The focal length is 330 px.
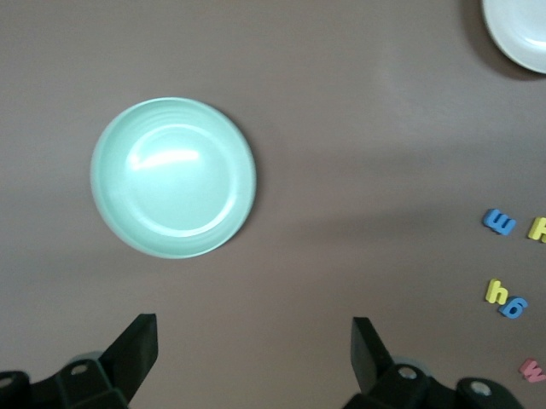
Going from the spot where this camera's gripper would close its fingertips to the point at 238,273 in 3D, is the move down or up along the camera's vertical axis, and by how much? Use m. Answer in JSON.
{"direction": "down", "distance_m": 0.029}

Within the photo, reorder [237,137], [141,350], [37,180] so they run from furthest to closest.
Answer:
[37,180]
[237,137]
[141,350]

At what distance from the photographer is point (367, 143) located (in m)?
0.429

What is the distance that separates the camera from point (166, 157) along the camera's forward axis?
423 millimetres

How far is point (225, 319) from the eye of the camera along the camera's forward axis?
0.467 metres

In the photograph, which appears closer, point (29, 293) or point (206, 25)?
point (206, 25)

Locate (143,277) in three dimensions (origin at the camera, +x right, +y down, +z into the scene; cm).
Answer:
(-18.3, 9.6, 45.6)

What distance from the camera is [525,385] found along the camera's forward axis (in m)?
0.493

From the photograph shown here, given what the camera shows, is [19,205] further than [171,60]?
Yes

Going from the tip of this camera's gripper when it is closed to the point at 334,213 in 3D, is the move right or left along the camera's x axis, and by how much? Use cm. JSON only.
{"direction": "right", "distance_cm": 8.9}

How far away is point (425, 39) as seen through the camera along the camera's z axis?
0.409 metres

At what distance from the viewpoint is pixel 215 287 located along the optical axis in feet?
1.507

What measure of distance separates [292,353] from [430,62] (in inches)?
17.09

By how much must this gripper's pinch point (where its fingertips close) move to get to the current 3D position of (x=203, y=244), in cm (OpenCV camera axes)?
(-8.4, -1.5, 26.7)

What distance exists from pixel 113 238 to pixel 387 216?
0.371m

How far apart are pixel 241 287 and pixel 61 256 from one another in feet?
0.817

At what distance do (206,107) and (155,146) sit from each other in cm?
8.6

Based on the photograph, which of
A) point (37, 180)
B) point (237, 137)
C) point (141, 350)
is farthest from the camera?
point (37, 180)

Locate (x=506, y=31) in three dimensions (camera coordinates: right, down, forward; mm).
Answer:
(278, -214, 396)

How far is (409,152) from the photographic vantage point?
431 millimetres

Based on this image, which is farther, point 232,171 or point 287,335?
point 287,335

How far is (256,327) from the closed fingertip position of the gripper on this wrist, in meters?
0.325

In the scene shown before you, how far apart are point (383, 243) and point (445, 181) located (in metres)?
0.116

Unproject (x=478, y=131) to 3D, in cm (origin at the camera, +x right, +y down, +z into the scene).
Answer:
(26.5, -10.0, 42.9)

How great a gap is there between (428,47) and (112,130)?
1.328 feet

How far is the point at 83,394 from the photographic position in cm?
9.1

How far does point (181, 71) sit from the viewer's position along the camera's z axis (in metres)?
0.411
